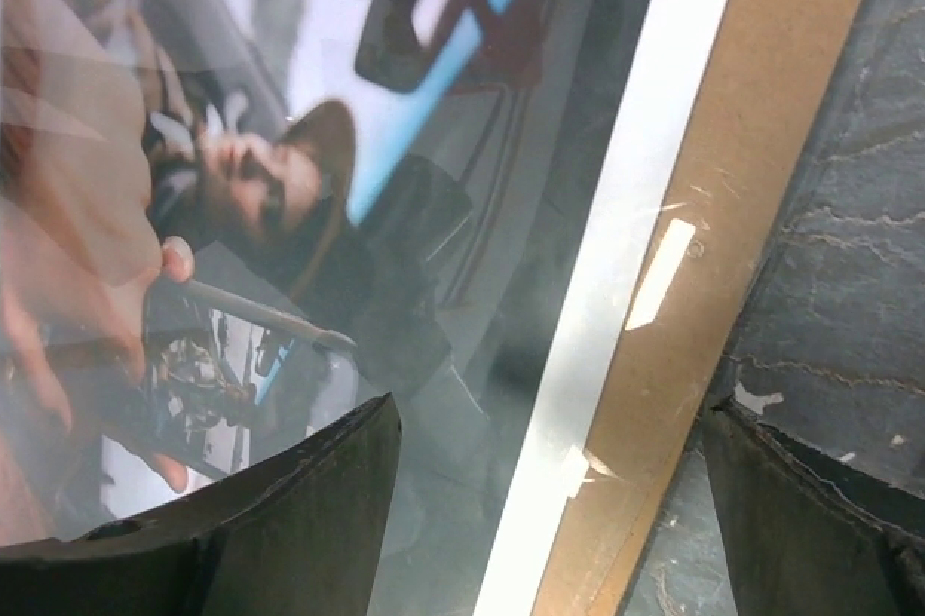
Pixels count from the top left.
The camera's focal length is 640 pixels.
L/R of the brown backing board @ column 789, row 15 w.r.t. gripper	right
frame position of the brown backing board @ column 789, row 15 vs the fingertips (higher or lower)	higher
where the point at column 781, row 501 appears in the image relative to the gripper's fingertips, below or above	below
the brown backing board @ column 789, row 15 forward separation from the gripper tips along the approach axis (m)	0.055
